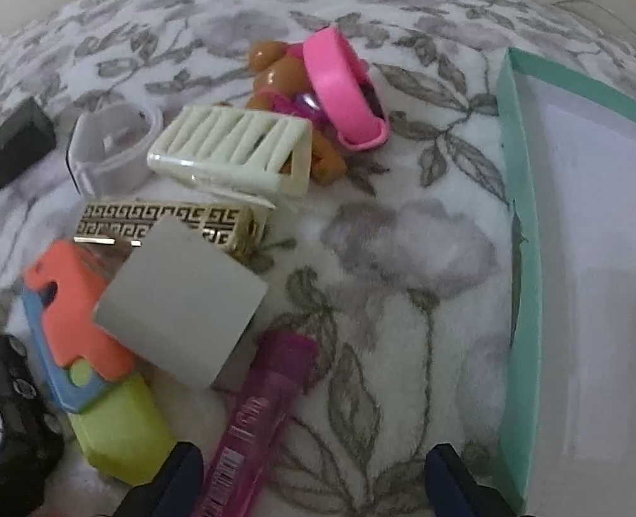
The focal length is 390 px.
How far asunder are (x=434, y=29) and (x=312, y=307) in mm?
224

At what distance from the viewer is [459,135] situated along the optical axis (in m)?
0.180

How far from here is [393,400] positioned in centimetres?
12.1

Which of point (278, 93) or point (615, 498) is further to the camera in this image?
point (278, 93)

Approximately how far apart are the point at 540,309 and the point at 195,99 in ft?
0.652

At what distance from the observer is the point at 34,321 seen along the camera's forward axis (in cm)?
12.3

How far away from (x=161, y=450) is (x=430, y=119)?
0.188 metres

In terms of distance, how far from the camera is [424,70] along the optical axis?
0.208 meters

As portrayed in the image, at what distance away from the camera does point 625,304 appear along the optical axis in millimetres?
131

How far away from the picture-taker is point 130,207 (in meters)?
0.148

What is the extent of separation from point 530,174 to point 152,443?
16.1 centimetres

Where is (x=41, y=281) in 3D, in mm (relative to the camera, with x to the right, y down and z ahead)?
(-110, 3, 128)

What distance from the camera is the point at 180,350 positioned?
104 mm

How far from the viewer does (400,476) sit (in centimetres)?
10.8

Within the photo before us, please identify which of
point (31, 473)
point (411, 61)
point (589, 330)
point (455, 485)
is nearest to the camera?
point (455, 485)

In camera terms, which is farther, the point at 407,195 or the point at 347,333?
the point at 407,195

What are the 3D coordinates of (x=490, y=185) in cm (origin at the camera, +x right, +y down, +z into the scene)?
(7.7, -3.6, 16.4)

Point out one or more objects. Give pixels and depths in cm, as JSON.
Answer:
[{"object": "grey block", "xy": [183, 304], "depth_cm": 10.8}, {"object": "gold patterned bar", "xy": [220, 224], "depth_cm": 13.7}, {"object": "doll", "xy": [279, 80], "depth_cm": 16.1}, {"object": "cream hair clip", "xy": [234, 158], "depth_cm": 11.8}, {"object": "magenta lead case", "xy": [256, 443], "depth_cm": 10.7}, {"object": "green-rimmed tray", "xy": [522, 254], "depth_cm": 12.7}]
